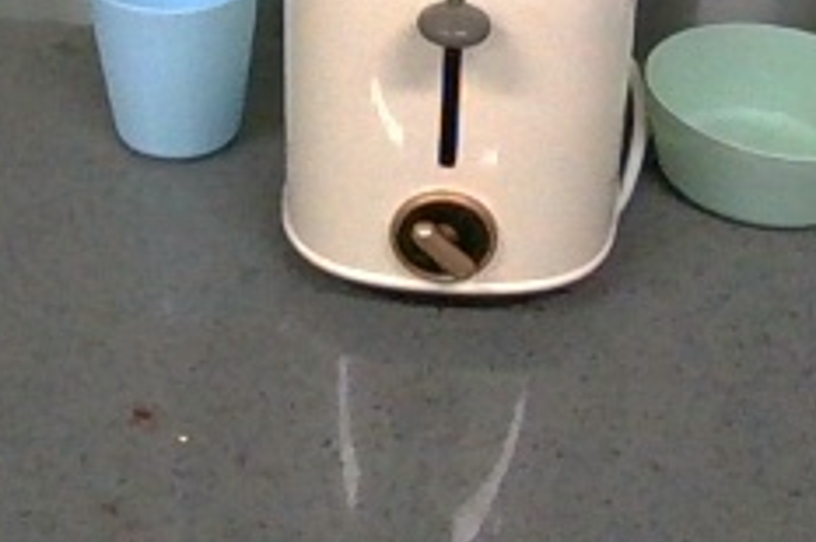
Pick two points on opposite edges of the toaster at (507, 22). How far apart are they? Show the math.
True span ≈ 12.5 cm
Edge pixels: (285, 22), (632, 22)
Span in pixels = 632 - 285 = 347 px
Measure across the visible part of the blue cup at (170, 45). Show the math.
True span ≈ 6.7 cm
Edge pixels: (99, 45), (250, 45)
Span in pixels = 250 - 99 = 151 px
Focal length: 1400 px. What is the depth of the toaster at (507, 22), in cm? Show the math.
Distance = focal length * true span / span in pixels = 1400 * 12.5 / 347 = 50.4 cm
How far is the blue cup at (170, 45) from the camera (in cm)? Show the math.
Distance = focal length * true span / span in pixels = 1400 * 6.7 / 151 = 62.1 cm
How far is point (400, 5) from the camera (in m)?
0.482
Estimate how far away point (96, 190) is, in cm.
63.2
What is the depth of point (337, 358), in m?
0.539
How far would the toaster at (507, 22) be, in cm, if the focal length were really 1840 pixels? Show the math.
Distance = focal length * true span / span in pixels = 1840 * 12.5 / 347 = 66.3 cm
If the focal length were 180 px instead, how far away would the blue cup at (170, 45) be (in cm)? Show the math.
Distance = focal length * true span / span in pixels = 180 * 6.7 / 151 = 8.0 cm
